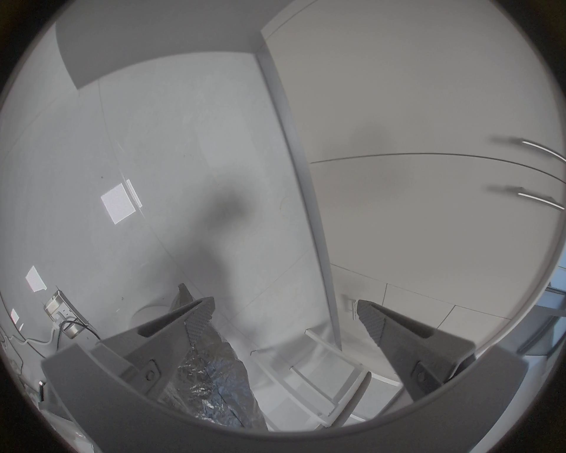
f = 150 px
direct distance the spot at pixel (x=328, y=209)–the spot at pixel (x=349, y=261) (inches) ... 7.8
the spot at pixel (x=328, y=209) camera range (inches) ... 17.5
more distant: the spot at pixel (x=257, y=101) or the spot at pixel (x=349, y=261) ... spot at pixel (x=349, y=261)
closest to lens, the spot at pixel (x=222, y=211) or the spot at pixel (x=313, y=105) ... spot at pixel (x=313, y=105)
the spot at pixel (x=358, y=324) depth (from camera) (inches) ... 26.0
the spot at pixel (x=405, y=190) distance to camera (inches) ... 10.0
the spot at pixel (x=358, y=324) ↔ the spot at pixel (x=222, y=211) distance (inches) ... 32.6
